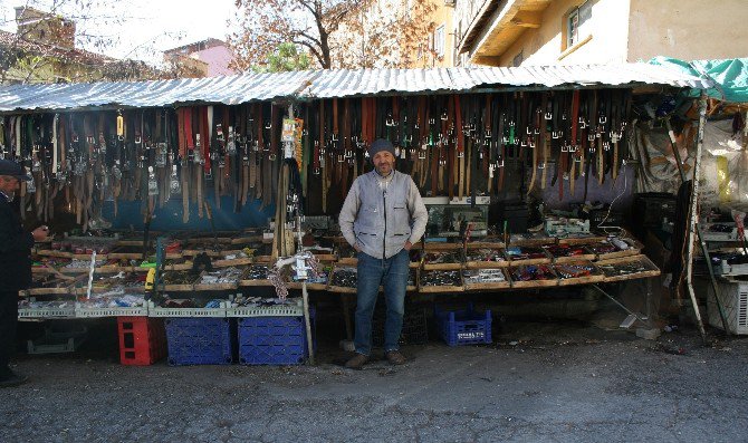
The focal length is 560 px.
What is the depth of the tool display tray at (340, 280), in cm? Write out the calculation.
Opposite edges: (328, 279), (357, 279)
Physical size ≈ 28.9 cm
Apparent size = 357 − 328 = 29 px
Distance from the camera = focal length × physical size / apparent size = 560 × 28.9 / 29 = 558.1 cm
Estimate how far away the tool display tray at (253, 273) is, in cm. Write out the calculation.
Opposite edges: (240, 282), (270, 282)
Physical size ≈ 30.0 cm
Apparent size = 270 − 240 = 30 px
Distance from the camera = focal length × physical size / apparent size = 560 × 30.0 / 30 = 560.0 cm
